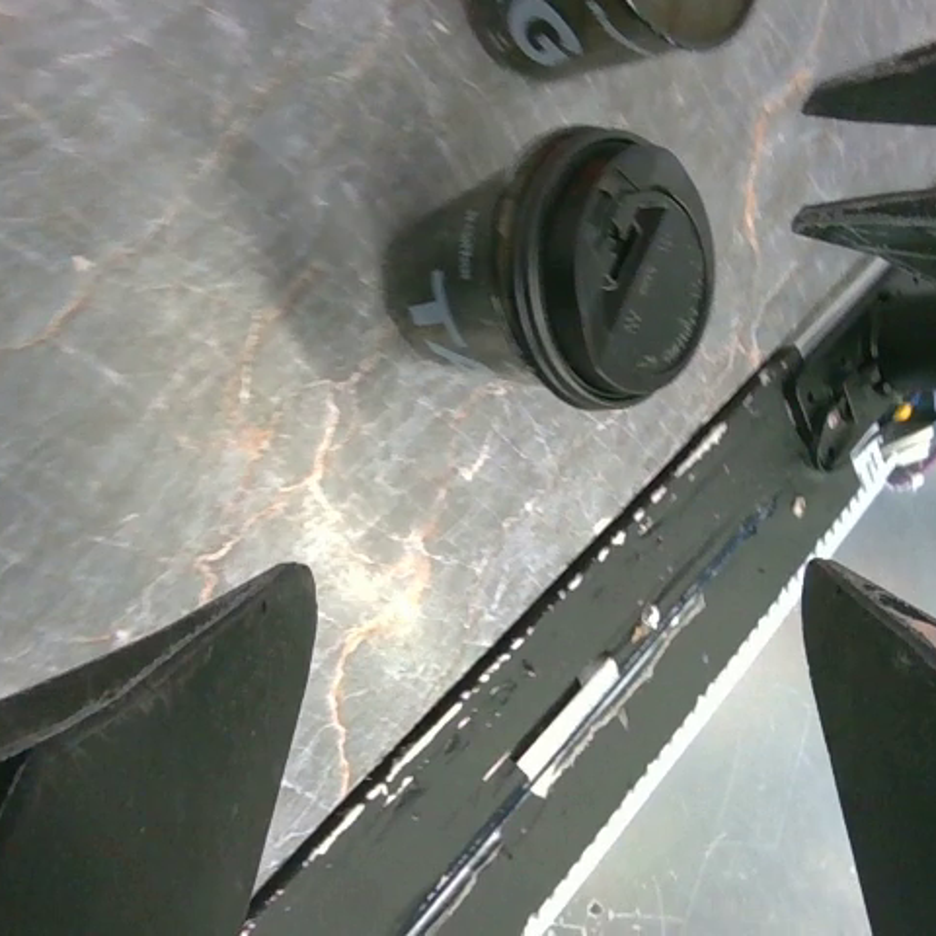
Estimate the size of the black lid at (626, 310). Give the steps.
Actual size: about 8.1 cm
Edges: (626, 139), (626, 404)
Size in pixels = 404 - 139 = 265 px
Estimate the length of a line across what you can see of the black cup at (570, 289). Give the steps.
Actual size: about 8.2 cm
Edges: (497, 177), (642, 400)
Size in pixels = sqrt((642 - 497)^2 + (400 - 177)^2) = 266 px
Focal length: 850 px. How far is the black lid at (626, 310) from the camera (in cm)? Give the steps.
Depth = focal length * actual size / size in pixels = 850 * 8.1 / 265 = 26.0 cm
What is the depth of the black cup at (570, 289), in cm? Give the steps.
Depth = focal length * actual size / size in pixels = 850 * 8.2 / 266 = 26.2 cm
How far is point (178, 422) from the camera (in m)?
0.285
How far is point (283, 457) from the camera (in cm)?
30.9
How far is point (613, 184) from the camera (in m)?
0.251
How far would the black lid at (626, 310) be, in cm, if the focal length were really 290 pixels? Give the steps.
Depth = focal length * actual size / size in pixels = 290 * 8.1 / 265 = 8.9 cm
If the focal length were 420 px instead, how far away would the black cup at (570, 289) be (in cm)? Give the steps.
Depth = focal length * actual size / size in pixels = 420 * 8.2 / 266 = 12.9 cm
